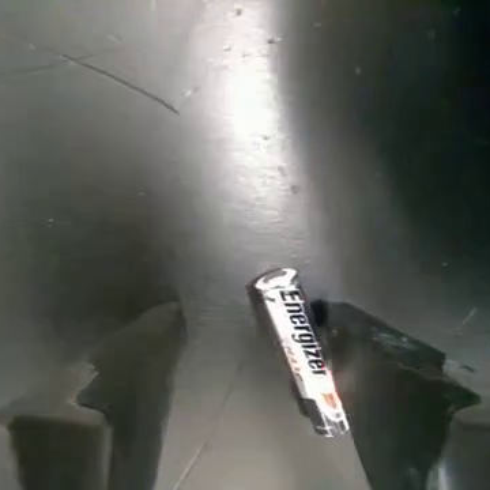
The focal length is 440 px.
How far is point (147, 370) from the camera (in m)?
0.075
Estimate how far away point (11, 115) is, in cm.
9.9
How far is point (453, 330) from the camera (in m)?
0.123
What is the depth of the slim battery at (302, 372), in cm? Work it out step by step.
Real span ≈ 4.6 cm
Edge pixels: (269, 272), (324, 435)
Span in the image = √((324 - 269)² + (435 - 272)²) = 172 px
Depth = focal length × real span / span in the image = 440 × 4.6 / 172 = 11.8 cm
